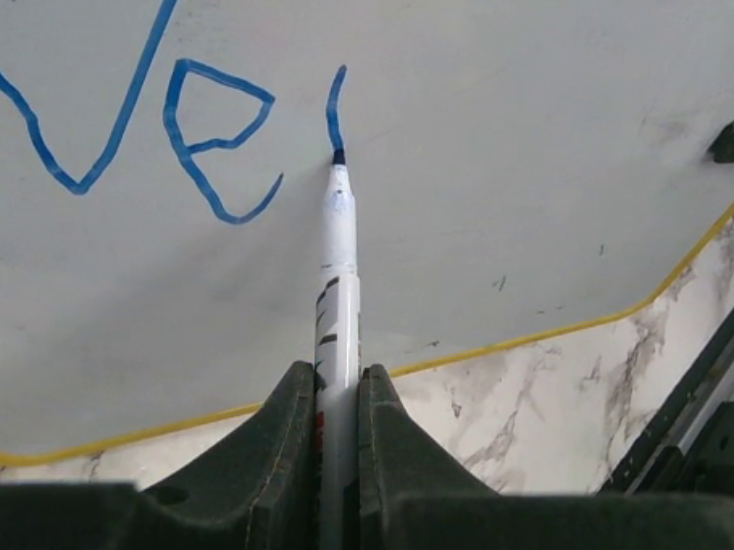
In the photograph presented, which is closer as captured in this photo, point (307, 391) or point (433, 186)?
point (307, 391)

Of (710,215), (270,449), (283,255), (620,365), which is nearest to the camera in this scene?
(270,449)

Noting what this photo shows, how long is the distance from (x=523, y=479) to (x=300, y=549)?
288mm

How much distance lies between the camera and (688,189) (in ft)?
0.774

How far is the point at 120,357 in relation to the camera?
189 millimetres

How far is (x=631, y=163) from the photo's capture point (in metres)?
0.209

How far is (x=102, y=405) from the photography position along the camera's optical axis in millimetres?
205

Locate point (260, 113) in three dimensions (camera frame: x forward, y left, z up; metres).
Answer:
(0.140, 0.023, 0.035)

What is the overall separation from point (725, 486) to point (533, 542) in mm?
483

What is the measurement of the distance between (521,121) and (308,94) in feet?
0.209

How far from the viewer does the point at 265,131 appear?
14.5cm

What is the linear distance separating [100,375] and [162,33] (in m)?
0.115

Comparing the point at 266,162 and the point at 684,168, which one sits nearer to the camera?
the point at 266,162

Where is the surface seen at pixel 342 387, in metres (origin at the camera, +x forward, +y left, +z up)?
(0.127, 0.005, -0.023)

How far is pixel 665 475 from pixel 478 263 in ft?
1.058

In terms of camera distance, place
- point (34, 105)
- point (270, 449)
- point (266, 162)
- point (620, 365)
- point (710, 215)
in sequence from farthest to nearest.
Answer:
point (620, 365) > point (710, 215) > point (266, 162) > point (34, 105) > point (270, 449)

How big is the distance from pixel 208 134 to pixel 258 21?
0.028 meters

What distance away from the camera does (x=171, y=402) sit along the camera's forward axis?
220mm

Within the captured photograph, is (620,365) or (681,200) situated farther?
(620,365)

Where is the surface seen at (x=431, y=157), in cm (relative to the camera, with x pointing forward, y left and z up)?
(17.2, -1.7, 3.2)

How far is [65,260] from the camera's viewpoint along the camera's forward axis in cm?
15.1

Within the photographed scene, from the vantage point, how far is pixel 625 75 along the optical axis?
0.174 m

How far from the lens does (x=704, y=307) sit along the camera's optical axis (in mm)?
534
